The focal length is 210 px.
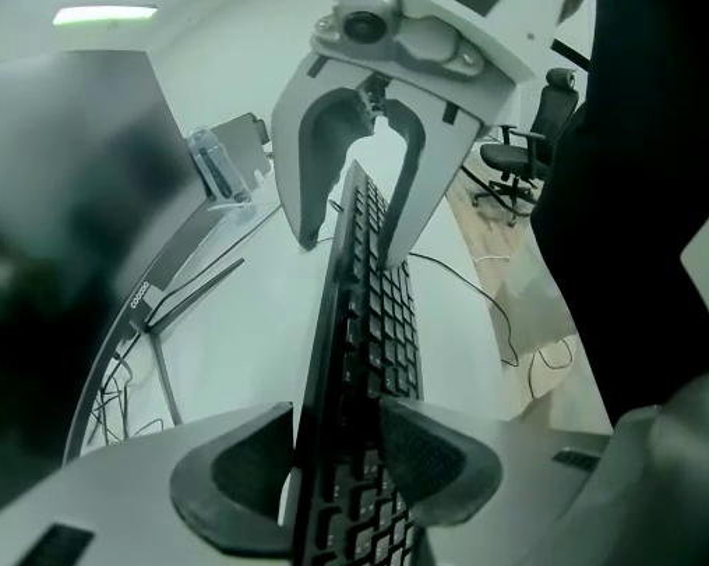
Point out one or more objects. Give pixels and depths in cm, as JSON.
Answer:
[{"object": "keyboard", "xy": [373, 322], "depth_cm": 12.8}]

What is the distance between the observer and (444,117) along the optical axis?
0.086m

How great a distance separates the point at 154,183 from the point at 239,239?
21.7 cm

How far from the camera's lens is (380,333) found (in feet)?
0.421

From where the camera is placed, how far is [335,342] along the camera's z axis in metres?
0.107

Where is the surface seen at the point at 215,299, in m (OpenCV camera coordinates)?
(-0.241, 0.025, 0.320)

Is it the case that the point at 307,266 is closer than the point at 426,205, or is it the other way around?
the point at 426,205

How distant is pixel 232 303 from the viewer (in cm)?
30.7

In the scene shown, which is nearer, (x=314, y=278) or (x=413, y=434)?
(x=413, y=434)

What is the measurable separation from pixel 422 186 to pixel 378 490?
0.524 ft

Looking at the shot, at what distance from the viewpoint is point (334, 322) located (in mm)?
111

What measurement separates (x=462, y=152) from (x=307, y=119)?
0.081 meters

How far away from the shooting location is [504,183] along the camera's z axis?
71.36 inches

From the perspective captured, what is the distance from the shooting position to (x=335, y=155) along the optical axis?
13.6 cm

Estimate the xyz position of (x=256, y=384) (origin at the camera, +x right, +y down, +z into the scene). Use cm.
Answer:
(-11.2, 11.7, 21.1)

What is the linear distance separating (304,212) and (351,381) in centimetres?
9.9

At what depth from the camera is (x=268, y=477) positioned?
5.6 cm

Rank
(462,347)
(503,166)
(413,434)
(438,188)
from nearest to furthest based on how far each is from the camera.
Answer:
(413,434) < (438,188) < (462,347) < (503,166)
